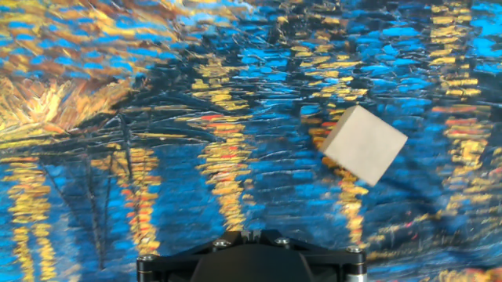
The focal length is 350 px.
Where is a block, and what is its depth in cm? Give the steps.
Location: (363, 144)
Opposite edges: (346, 169), (380, 118)
Size in the image = √((380 - 346)² + (169 - 118)²) = 61 px
Real size ≈ 6.0 cm
Depth = focal length × real size / size in the image = 350 × 6.0 / 61 = 34.4 cm
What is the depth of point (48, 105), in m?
0.44
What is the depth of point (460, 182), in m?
0.40
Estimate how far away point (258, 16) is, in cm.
41.5
